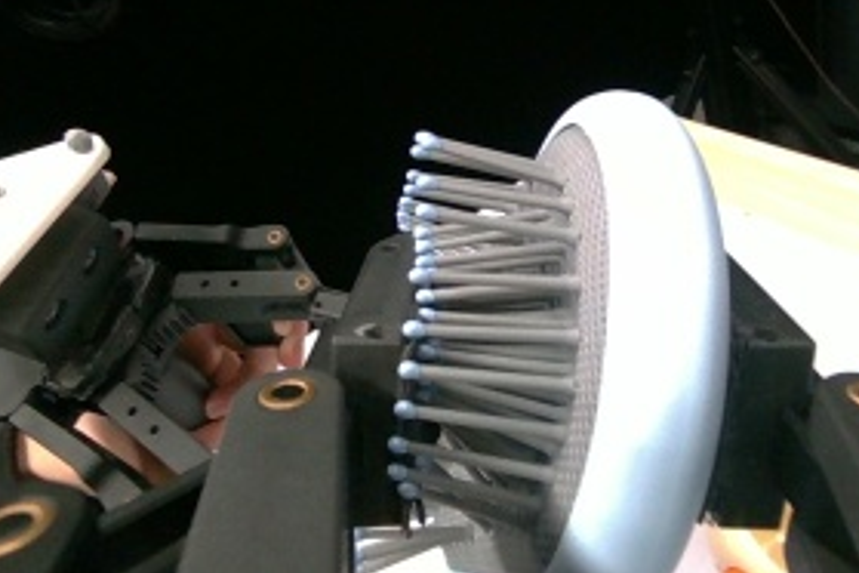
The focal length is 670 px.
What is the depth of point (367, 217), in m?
1.229
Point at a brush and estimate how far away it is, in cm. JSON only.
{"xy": [561, 371], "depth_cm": 8.0}
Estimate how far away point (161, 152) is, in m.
1.027
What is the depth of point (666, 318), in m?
0.071
